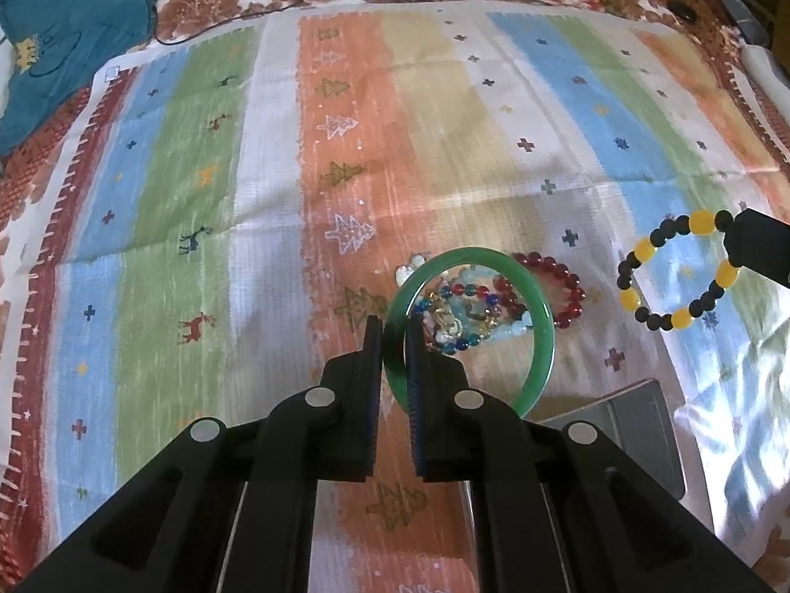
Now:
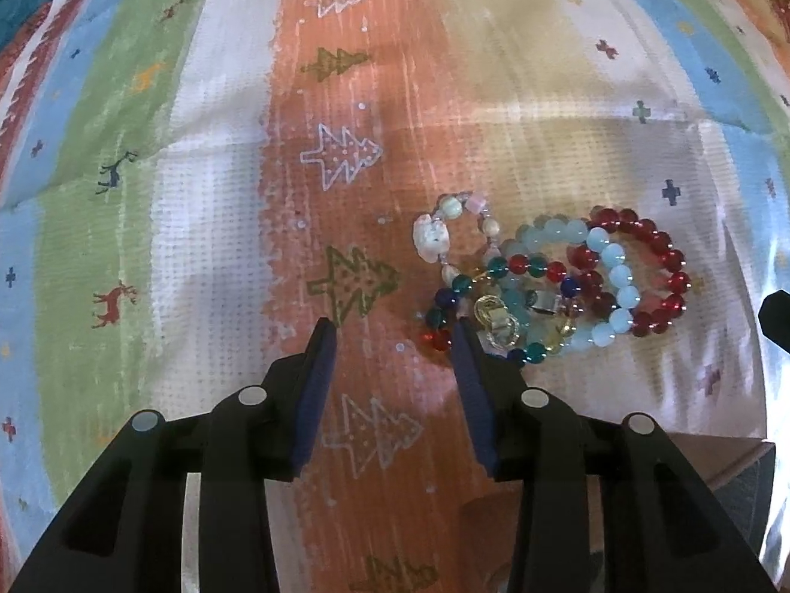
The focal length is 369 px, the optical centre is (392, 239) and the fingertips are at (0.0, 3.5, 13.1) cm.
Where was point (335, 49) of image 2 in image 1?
[341, 163]
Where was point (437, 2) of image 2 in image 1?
[407, 124]
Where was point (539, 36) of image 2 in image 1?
[477, 143]
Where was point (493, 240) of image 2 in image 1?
[444, 278]
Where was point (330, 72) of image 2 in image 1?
[340, 180]
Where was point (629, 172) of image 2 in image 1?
[536, 228]
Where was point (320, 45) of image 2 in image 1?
[331, 160]
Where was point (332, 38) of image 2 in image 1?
[339, 155]
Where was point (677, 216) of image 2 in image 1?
[576, 253]
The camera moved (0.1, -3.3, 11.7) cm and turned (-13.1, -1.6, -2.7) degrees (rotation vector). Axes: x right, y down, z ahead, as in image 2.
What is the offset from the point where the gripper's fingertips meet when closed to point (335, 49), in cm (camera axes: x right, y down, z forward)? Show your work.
Same point in image 1: (341, 163)
Lens distortion: too large to triangulate
Depth by eye ≈ 20.7 cm
Right of the camera ≈ -3.5 cm
Down from the camera ≈ -11.9 cm
Offset = (right, down, depth) - fingertips = (-3.5, -11.9, 20.7) - (0.0, 3.5, 13.1) = (-3.5, -15.4, 7.6) cm
Would the fingertips close on that exact spot? no
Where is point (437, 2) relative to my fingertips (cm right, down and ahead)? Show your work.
Same point in image 1: (407, 124)
Lens distortion: too large to triangulate
Depth by eye ≈ 22.2 cm
Right of the camera ≈ 3.2 cm
Down from the camera ≈ -16.8 cm
Offset = (right, down, depth) - fingertips = (3.2, -16.8, 22.2) - (0.0, 3.5, 13.1) = (3.2, -20.3, 9.1) cm
Would the fingertips close on that exact spot? no
